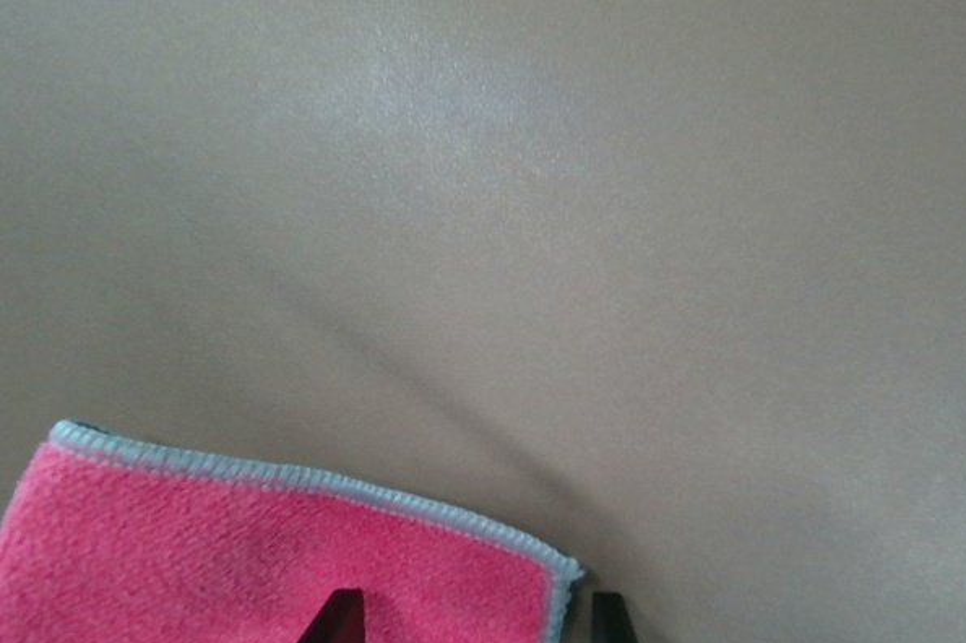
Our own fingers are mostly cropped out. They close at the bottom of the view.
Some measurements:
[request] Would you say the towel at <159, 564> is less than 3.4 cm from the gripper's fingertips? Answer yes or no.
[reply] No
